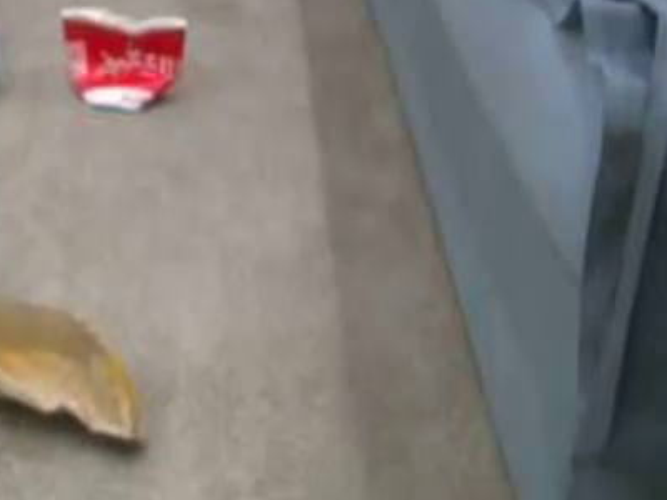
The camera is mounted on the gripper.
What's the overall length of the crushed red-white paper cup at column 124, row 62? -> Approx. 15 cm
